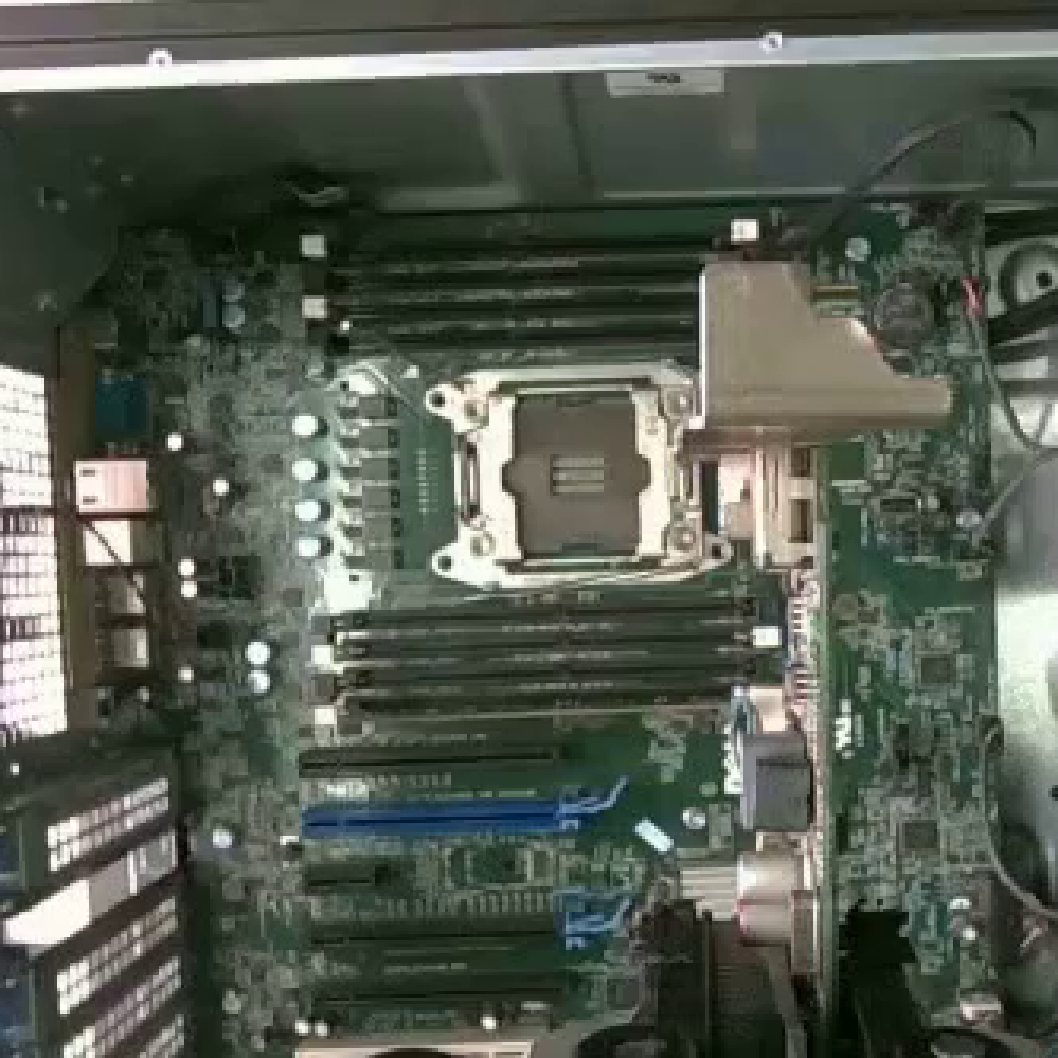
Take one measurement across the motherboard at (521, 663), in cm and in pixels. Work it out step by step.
Actual size ≈ 29.5 cm
Edges: (130, 671), (991, 655)
Apparent size = √((991 - 130)² + (671 - 655)²) = 861 px
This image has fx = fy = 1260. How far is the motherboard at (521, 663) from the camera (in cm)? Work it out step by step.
Depth = focal length · actual size / apparent size = 1260 · 29.5 / 861 = 43.2 cm
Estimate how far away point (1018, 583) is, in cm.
44.4
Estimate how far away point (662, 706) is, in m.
0.43
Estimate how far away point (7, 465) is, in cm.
36.4
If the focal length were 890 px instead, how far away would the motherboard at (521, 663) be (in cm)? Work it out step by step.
Depth = focal length · actual size / apparent size = 890 · 29.5 / 861 = 30.5 cm
